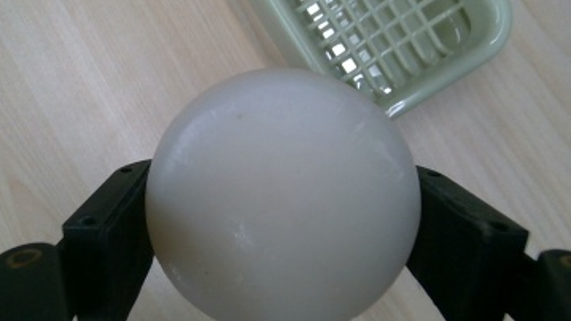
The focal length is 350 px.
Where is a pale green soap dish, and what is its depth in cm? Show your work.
Location: (390, 26)
Edges: (275, 41), (503, 41)
Span in the image = 503 - 275 = 228 px
Actual span ≈ 9.5 cm
Depth = focal length * actual span / span in the image = 350 * 9.5 / 228 = 14.6 cm
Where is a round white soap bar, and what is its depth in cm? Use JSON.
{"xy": [283, 193], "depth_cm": 7.3}
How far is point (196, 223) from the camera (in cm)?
7.7
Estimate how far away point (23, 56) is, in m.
0.189
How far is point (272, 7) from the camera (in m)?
0.147
